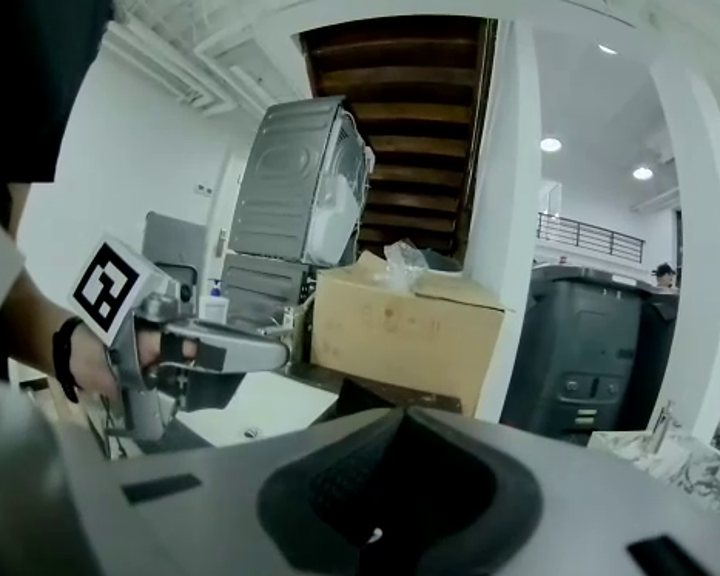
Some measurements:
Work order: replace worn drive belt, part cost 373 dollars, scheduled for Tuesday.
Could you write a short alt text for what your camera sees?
A hand wearing a gripper device with a black-and-white marker reaches over a white surface, with an open cardboard box and the underside of a wooden staircase behind it.
Distance of the spot at 369,197 relative to the box located at 406,327, in cm?
202.1
What's the distance from my viewpoint to the spot at 440,370, in cm?
56.1
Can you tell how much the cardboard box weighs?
No, I can't tell its weight from a photo.
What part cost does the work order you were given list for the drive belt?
The work order lists a part cost of 373 dollars.
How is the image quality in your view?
The view is somewhat soft and has wide-angle distortion, but the main objects are still recognizable.
Looking at this photo, is the spot at 360,322 or the spot at 369,197 farther from where the picture was taken?
spot at 369,197
Which lies at a shorter distance from the camera: the spot at 447,267 or the box located at 406,327?
box located at 406,327
